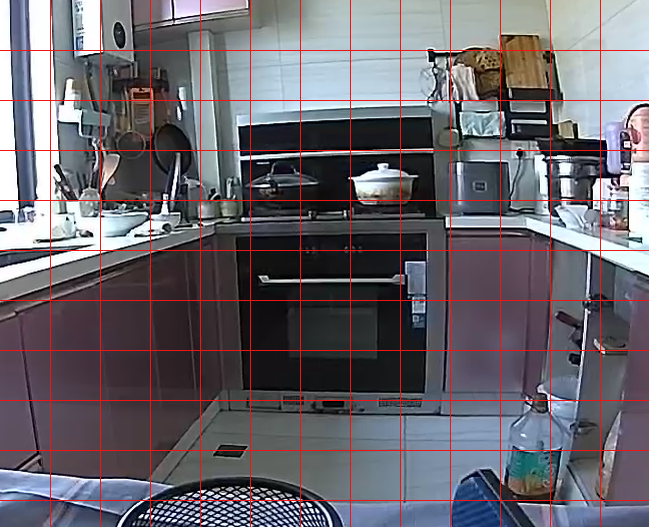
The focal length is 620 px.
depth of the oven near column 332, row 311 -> 2.43 metres.
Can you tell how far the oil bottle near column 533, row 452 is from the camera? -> 1.65 metres.
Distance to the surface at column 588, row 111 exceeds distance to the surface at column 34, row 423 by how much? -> 1.22 metres.
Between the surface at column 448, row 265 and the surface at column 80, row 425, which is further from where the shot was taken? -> The surface at column 448, row 265.
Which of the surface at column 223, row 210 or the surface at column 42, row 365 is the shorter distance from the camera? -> The surface at column 42, row 365.
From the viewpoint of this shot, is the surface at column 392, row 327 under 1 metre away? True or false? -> False.
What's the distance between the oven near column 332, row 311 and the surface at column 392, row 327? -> 0.24 metres.
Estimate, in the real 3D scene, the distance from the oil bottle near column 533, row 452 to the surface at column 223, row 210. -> 1.72 metres.
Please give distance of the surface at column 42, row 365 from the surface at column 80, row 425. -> 0.23 metres.
